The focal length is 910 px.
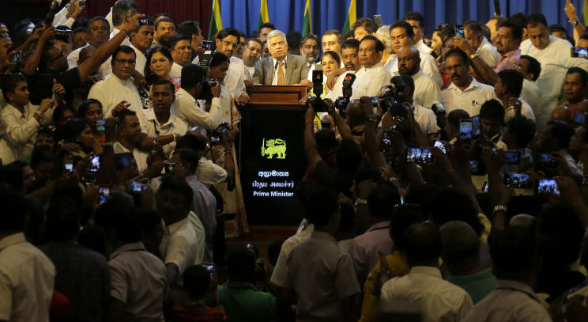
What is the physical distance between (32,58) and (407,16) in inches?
176

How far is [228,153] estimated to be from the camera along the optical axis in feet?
23.6

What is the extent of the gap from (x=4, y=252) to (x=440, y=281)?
1.66 meters

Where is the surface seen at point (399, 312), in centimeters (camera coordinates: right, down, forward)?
(19, 27, 162)

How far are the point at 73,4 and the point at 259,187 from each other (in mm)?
2889

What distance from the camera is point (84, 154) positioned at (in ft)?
17.6

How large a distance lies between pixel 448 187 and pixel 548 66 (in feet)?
15.3

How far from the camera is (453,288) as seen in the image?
11.4 ft

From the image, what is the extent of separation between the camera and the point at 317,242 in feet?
13.9

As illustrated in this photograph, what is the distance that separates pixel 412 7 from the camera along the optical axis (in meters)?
14.4

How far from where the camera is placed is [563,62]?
842 cm

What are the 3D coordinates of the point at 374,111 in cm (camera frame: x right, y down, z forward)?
(56, -34, 635)

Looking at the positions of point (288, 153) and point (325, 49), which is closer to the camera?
point (288, 153)

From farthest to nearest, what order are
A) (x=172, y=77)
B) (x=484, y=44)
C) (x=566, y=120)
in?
(x=484, y=44), (x=172, y=77), (x=566, y=120)

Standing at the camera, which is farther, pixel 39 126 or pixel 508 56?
pixel 508 56

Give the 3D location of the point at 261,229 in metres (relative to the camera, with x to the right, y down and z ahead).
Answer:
(-0.28, 0.59, 7.80)

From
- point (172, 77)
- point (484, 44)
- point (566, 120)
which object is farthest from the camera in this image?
point (484, 44)

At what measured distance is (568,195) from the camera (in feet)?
13.5

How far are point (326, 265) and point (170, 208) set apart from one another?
1.10 m

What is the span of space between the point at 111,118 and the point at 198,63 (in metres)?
3.12

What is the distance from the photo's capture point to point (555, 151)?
196 inches

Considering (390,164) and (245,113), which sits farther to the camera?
(245,113)

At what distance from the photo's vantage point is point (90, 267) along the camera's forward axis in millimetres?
3806
